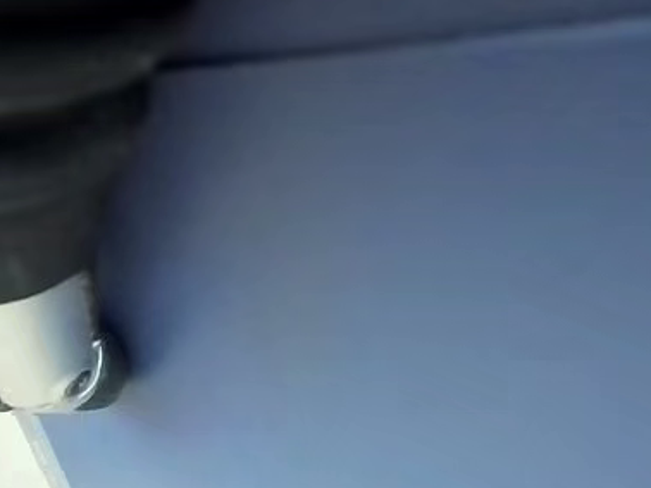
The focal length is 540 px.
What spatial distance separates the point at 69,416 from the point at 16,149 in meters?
0.093

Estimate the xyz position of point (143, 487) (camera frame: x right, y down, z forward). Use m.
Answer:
(-0.050, 0.067, 0.144)

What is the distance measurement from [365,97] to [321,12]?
11mm

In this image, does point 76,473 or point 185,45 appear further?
point 76,473

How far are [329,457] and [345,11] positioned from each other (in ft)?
0.250

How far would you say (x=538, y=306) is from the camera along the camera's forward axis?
0.071 meters

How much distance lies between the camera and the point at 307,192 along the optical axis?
7.8 cm

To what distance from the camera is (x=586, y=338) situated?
7.0cm

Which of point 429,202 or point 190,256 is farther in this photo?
point 190,256

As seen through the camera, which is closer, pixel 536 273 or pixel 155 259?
pixel 536 273

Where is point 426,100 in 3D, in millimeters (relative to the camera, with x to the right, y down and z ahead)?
(11, -16, 64)

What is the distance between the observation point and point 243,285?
0.303ft

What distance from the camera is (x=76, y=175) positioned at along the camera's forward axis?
80mm

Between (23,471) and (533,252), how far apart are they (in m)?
0.179

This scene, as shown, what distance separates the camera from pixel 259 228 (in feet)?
0.279

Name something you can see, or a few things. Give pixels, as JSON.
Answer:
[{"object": "folder", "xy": [510, 326]}]

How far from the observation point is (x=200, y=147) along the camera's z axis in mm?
83

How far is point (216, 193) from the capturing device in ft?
0.282
